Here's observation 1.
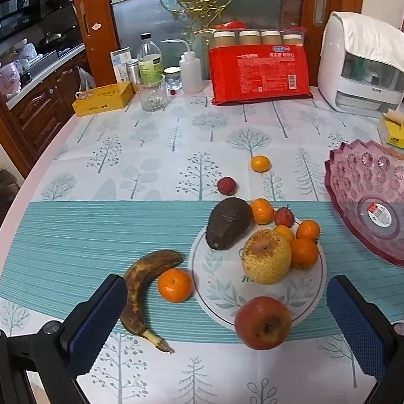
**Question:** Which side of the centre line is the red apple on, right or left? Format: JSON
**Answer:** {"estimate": "right"}

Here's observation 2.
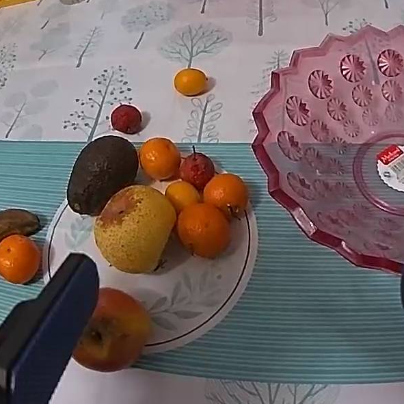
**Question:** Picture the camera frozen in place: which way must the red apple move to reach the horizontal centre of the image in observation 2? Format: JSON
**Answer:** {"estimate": "right"}

